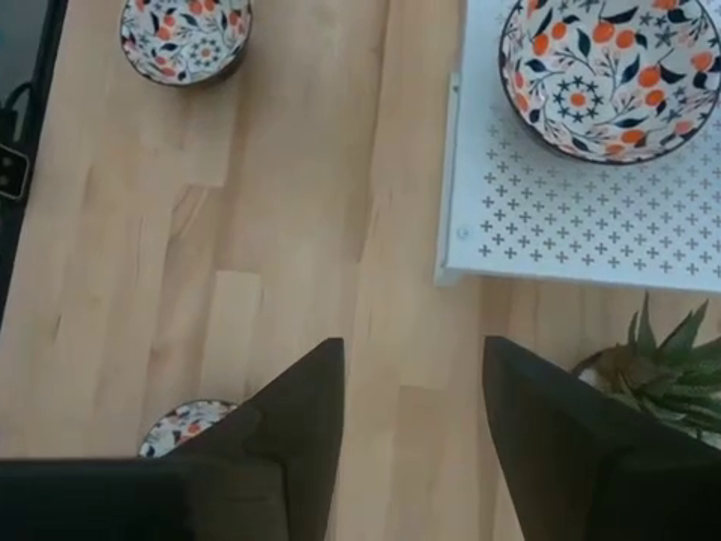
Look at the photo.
Question: How far forward is the small potted plant, measured from the fingertips along where the gripper points? (in mm) Reply in plain English.
Answer: For the fingertips to be even with the small potted plant, the arm must advance 185 mm.

Question: I'm aiming for the small potted plant: left or right from here? Reply in plain English.
Answer: The lateral correction needed for the small potted plant is to the right.

Question: Find the gripper-frame vertical offset from the pointing axis to the small potted plant. (in mm) Reply in plain English.
Answer: Viewed through the wrist-mounted camera, the small potted plant is displaced vertically from the gripper's boresight by 125 mm down.

